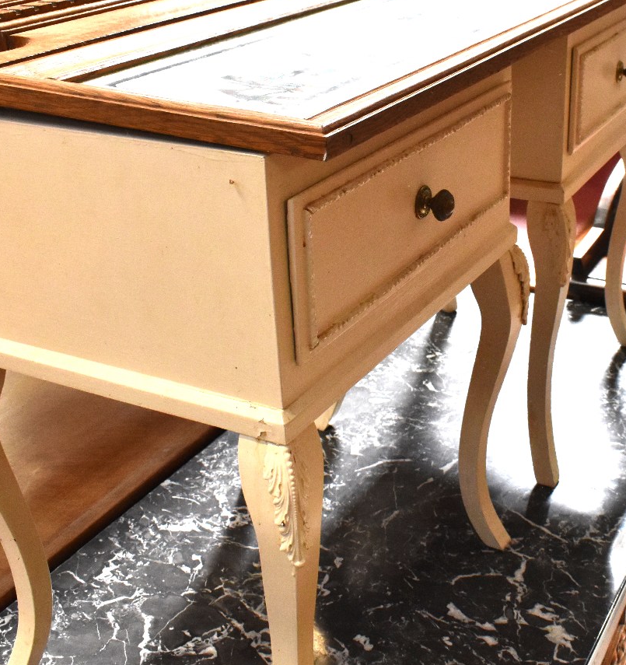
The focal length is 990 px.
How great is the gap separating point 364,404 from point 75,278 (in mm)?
974

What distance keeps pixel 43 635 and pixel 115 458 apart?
45 centimetres

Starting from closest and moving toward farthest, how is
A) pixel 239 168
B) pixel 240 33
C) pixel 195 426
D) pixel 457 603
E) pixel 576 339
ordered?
1. pixel 239 168
2. pixel 240 33
3. pixel 457 603
4. pixel 195 426
5. pixel 576 339

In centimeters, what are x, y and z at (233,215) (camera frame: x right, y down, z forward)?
(-6, -9, 78)

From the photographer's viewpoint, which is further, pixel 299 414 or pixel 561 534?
pixel 561 534

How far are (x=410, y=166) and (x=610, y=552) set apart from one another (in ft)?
2.47

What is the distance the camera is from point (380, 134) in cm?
90

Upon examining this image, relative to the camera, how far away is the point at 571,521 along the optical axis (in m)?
1.50

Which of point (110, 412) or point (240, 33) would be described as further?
point (110, 412)

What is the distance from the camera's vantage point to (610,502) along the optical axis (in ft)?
5.03

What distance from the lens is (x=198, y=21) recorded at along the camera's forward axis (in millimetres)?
1072

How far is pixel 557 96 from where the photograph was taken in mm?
1343

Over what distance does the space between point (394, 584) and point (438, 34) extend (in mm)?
739

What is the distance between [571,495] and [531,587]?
235 mm

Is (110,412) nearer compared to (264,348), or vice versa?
(264,348)

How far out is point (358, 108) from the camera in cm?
77

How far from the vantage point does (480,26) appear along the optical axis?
1.08 meters

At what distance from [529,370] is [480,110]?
0.54 m

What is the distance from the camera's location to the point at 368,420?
5.79 feet

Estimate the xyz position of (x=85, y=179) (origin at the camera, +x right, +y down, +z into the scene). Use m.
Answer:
(-0.20, -0.13, 0.85)

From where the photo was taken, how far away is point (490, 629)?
1.29 m

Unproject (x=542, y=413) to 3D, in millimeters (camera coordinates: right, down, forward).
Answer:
(347, 122, 1505)

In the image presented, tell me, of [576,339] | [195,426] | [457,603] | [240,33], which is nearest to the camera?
[240,33]
